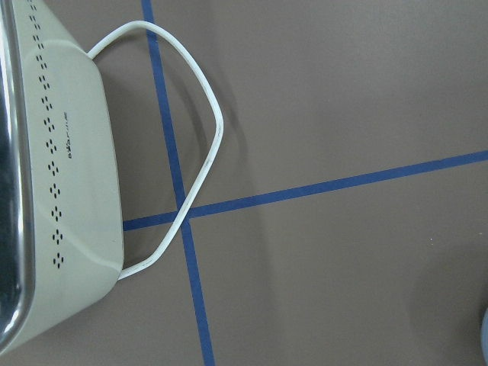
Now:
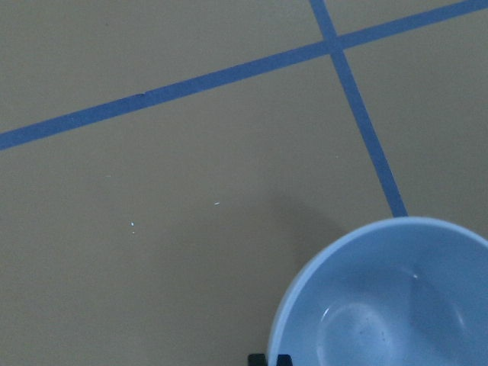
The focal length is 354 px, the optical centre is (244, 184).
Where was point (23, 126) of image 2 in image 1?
[366, 171]
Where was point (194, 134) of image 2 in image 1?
[465, 188]
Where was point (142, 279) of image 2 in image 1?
[429, 273]
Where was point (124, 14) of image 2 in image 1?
[427, 107]
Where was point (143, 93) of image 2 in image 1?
[436, 159]
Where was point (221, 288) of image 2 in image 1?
[475, 285]
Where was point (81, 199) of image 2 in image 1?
[397, 219]
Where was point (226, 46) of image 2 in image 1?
[487, 134]
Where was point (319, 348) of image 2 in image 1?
out of view
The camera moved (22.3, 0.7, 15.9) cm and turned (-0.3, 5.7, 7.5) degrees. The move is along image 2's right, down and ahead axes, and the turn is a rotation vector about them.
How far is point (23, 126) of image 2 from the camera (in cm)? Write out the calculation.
Same point in image 1: (366, 171)
Lens distortion: small
With the camera's turn undone = (366, 171) rotated by (0.3, -5.7, -7.5) degrees = (325, 156)
Disparity in x = 325 − 23 = 302 px
Pixels from centre = 325 − 244 = 81 px
Depth = (focal length × move right − pixels from centre × move ahead) ÷ disparity = (354 × 22.3 − 81 × 15.9) ÷ 302 = (7894.2 − 1287.9) ÷ 302 = 6606.3 ÷ 302 = 21.9 cm
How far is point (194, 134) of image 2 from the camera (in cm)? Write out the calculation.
Same point in image 1: (465, 188)
Lens distortion: small
With the camera's turn undone = (465, 188) rotated by (0.3, -5.7, -7.5) degrees = (418, 161)
Disparity in x = 418 − 194 = 224 px
Pixels from centre = 418 − 244 = 174 px
Depth = (focal length × move right − pixels from centre × move ahead) ÷ disparity = (354 × 22.3 − 174 × 15.9) ÷ 224 = (7894.2 − 2766.6) ÷ 224 = 5127.6 ÷ 224 = 22.9 cm
